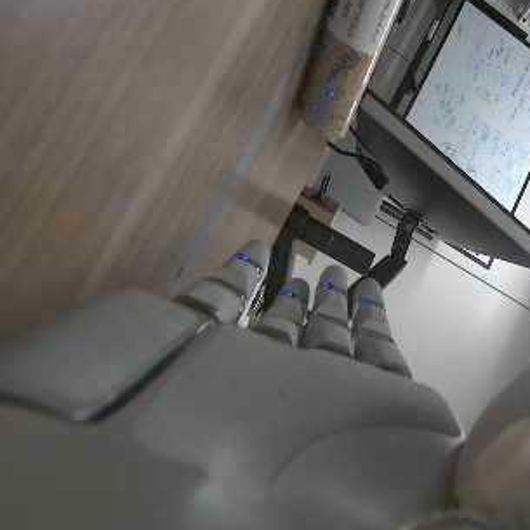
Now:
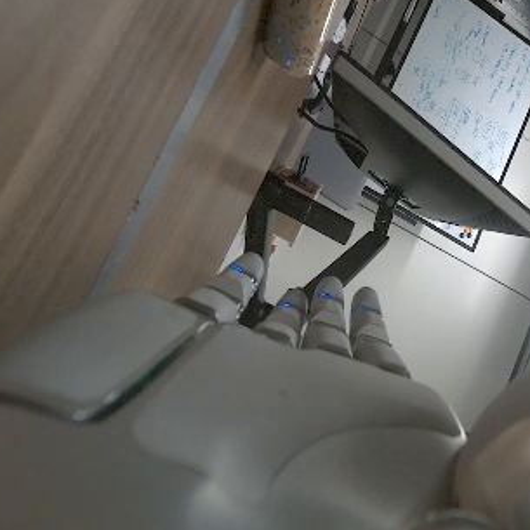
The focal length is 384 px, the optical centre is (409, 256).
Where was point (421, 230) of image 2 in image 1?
[437, 245]
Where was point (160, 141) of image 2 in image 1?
[205, 215]
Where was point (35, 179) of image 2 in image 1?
[103, 280]
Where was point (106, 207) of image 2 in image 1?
[156, 282]
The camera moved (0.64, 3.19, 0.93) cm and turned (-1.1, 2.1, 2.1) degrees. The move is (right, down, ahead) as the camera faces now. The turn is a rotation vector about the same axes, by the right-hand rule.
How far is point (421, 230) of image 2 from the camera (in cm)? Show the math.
Same point in image 1: (437, 245)
Lens distortion: small
Corrected for the turn = (437, 245) rotated by (1.1, -2.1, -2.1) degrees = (422, 237)
Shift in y = 237 - 230 = 7 px, too small to triangulate
Depth ≈ 229.4 cm
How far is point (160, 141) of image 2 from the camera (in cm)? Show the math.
Same point in image 1: (205, 215)
Lens distortion: small, but non-square pixels can throw off triangulation
Depth ≈ 18.7 cm
